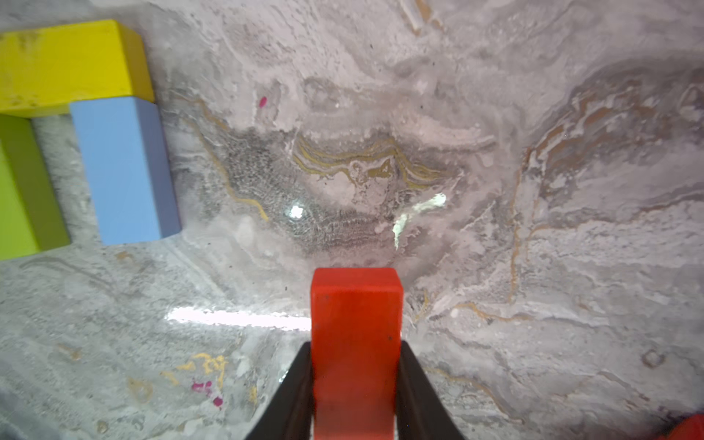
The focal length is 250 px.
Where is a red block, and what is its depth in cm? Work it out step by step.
Position in the image: (355, 297)
Edges: (311, 354), (399, 354)
Apparent size = 399 - 311 = 88 px
True size: about 2.9 cm
Distance = focal length * true size / apparent size = 250 * 2.9 / 88 = 8.2 cm
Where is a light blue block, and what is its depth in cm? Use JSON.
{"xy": [118, 124], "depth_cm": 10.8}
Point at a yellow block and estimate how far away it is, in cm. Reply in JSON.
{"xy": [62, 65], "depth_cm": 10.5}
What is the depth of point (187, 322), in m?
0.138
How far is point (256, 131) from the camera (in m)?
0.124
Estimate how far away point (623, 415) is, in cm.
15.4
